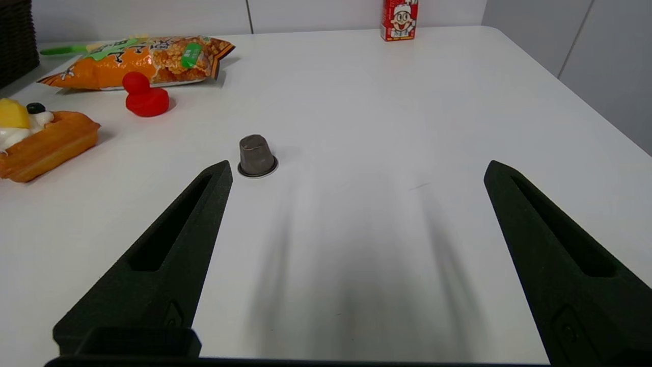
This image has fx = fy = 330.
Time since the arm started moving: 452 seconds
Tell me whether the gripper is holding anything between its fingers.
No, it's empty.
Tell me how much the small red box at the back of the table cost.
I can't tell what the box cost from a photo.
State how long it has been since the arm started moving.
It has been 452 seconds since the arm started moving.
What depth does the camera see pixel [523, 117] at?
355 mm from the camera.
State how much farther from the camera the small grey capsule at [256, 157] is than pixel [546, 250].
Approximately 190 mm.
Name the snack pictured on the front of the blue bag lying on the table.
The bag is orange, not blue.
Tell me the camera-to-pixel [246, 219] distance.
Roughly 257 mm.
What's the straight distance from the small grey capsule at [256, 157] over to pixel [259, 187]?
26 mm
